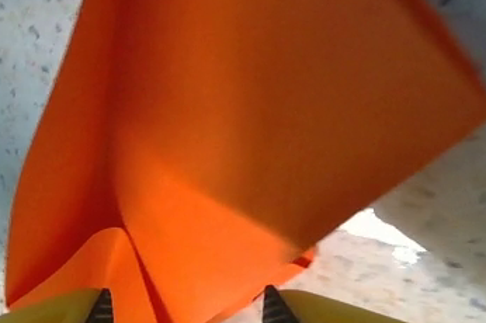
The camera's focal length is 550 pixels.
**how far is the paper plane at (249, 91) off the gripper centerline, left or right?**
11 mm right

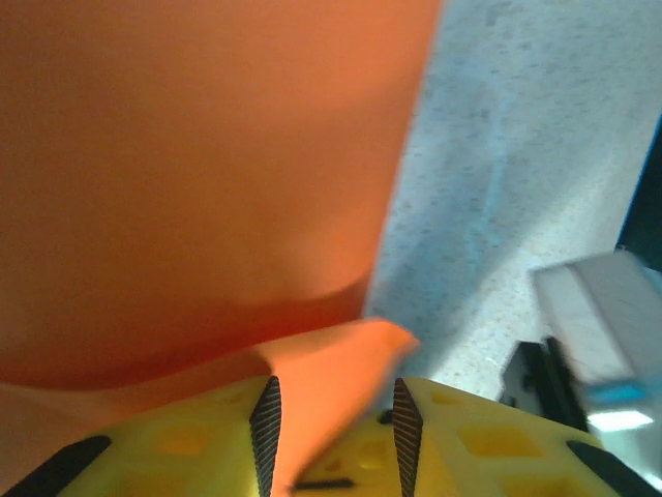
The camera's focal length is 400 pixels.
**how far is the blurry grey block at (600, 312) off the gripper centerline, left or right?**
57 mm right

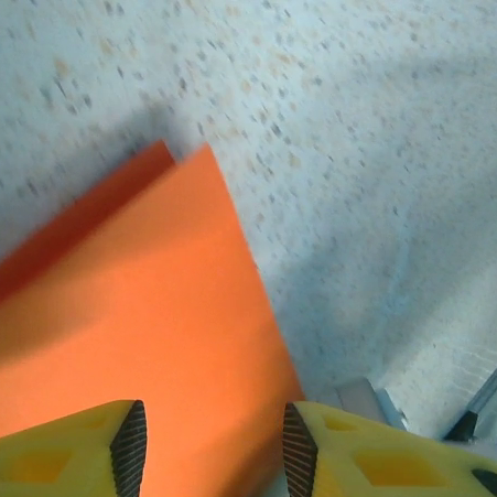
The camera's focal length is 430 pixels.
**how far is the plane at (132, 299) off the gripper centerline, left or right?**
26 mm left

